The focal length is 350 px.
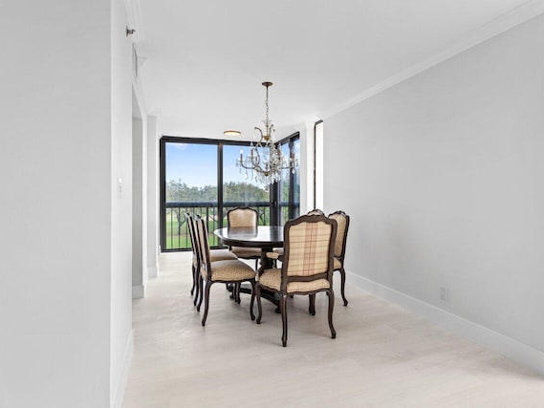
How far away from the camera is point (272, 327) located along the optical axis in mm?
3172

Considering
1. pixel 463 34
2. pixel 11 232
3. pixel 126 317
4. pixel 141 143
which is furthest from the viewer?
pixel 141 143

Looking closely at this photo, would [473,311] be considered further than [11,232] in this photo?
Yes

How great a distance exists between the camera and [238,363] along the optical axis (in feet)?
8.10

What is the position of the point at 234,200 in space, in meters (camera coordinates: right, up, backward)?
(-0.84, 0.09, -7.77)

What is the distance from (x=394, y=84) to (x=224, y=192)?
466 centimetres

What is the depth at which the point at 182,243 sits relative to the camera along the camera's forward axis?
751 centimetres

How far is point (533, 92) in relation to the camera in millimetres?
2452

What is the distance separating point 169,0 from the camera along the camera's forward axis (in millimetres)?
2335

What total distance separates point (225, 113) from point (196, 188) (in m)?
2.62

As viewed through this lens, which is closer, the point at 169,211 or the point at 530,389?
the point at 530,389

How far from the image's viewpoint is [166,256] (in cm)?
683

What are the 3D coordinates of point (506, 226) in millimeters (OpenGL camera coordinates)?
(1779, -174, -2647)

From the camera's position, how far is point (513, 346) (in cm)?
257

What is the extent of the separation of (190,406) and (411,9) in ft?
9.68

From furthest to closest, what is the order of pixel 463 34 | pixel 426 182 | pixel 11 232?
pixel 426 182 > pixel 463 34 > pixel 11 232

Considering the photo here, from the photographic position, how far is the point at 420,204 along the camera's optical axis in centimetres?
350

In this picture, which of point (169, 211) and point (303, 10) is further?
point (169, 211)

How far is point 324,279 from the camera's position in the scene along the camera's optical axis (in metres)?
3.00

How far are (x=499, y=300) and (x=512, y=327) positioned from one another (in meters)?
0.20

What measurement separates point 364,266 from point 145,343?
2736 mm

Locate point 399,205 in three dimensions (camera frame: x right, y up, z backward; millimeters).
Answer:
(1389, -20, -3801)

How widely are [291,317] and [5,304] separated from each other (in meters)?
2.40
